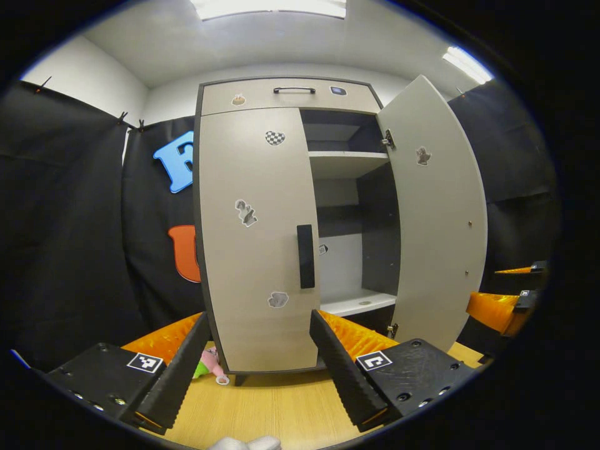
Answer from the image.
**How far is pixel (366, 324) from where the picture was taken?**
Roughly 62.8 cm

**Judging from the image, how far is pixel (273, 198) from the cabinet at (290, 93)?**
Roughly 33.8 cm

**Please tell me the depth of pixel (364, 321) as seen from the camera.**
Roughly 64.2 cm

